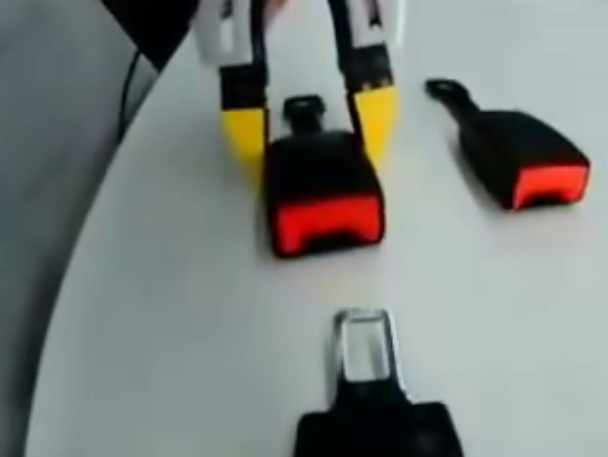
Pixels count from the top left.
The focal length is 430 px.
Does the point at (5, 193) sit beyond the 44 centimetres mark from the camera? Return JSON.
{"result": false}
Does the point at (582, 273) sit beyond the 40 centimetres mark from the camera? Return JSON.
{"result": false}
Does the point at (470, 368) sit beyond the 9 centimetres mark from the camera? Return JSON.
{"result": true}
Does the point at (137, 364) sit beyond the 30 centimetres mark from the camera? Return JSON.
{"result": false}
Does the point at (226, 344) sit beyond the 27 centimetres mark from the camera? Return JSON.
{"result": false}
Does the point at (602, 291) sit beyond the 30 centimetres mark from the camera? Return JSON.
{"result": false}
